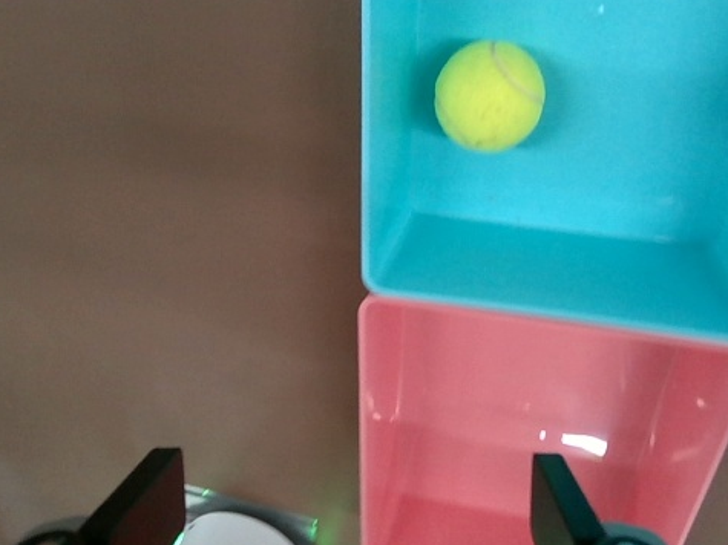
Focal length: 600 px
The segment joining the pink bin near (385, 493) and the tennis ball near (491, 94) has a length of 0.379m.
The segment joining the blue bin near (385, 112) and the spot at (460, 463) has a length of 0.347m.
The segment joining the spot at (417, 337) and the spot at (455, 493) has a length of 0.184m.
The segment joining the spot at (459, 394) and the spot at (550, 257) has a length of 0.170m.
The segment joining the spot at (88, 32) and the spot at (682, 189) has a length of 0.425m.
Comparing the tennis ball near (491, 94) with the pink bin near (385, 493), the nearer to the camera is the tennis ball.
